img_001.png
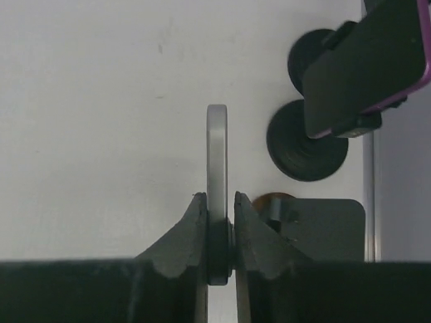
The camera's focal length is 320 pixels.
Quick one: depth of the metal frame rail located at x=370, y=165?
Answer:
Approx. 18.7 in
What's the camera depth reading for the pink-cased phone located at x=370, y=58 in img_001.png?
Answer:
Approx. 9.0 in
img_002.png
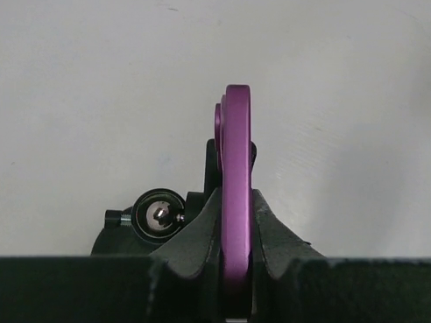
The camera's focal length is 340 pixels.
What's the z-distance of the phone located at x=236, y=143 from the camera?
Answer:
Approx. 4.1 in
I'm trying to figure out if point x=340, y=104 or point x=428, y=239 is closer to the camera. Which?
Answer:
Point x=428, y=239
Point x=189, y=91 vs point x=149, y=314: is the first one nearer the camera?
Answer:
No
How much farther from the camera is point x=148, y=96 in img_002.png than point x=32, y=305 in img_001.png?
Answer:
15.0 in
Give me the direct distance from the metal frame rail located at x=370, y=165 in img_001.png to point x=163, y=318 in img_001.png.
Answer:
Approx. 19.1 in
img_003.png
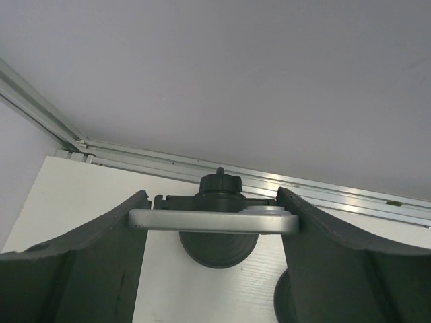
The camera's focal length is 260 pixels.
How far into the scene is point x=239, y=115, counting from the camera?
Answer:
Approx. 12.4 in
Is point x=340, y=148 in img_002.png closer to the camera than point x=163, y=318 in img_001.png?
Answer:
No
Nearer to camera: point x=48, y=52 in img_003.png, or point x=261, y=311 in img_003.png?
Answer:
Point x=48, y=52 in img_003.png
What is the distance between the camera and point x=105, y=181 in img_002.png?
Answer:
Approx. 14.5 in
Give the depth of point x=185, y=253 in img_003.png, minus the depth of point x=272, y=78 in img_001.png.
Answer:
-2.5 in
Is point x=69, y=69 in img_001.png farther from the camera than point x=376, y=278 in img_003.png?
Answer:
Yes
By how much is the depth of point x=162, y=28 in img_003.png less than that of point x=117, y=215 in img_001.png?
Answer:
6.7 in
